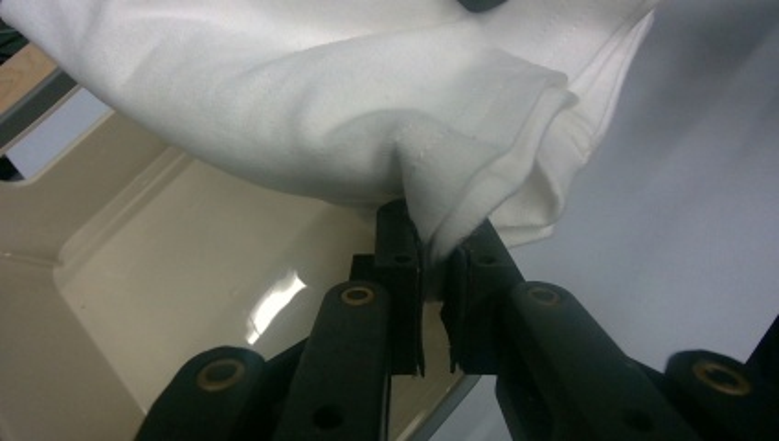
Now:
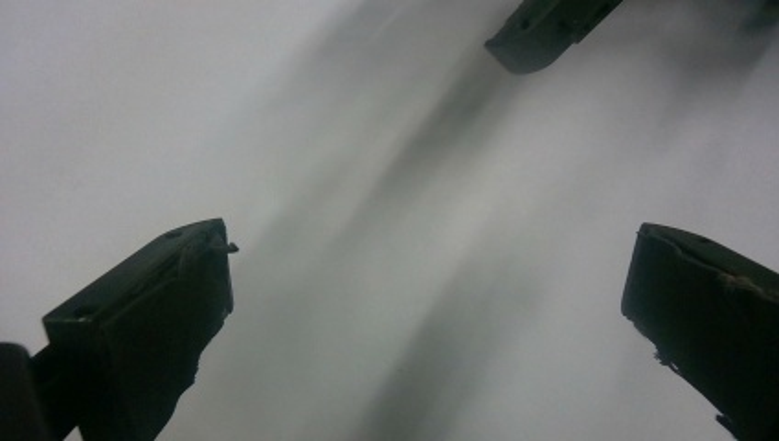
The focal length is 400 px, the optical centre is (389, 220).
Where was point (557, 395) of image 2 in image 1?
[701, 179]
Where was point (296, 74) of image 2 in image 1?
out of view
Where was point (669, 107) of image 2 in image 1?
out of view
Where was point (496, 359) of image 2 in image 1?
[657, 155]
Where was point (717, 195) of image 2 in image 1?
out of view
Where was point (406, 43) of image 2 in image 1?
out of view
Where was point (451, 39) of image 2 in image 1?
out of view
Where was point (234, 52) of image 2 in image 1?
out of view
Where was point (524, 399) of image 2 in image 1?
[676, 180]
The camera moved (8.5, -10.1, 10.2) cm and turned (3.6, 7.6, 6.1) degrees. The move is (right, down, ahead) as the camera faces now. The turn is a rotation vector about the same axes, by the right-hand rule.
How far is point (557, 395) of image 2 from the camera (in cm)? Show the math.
Same point in image 1: (701, 179)
Lens distortion: small
With the camera's turn undone = (701, 179) rotated by (-3.6, -7.6, -6.1) degrees = (618, 179)
Parallax in y = 179 - 395 = -216 px
Pixels from centre = 179 - 220 = -41 px
Depth = (focal length * move down - pixels from centre * move ahead) / parallax = (400 * (-10.1) - (-41) * 10.2) / (-216) = (-4040 - (-418.2)) / (-216) = -3621.8 / (-216) = 16.8 cm
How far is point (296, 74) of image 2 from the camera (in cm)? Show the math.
Same point in image 1: out of view, so can't triangulate
Estimated depth ≈ 22.9 cm
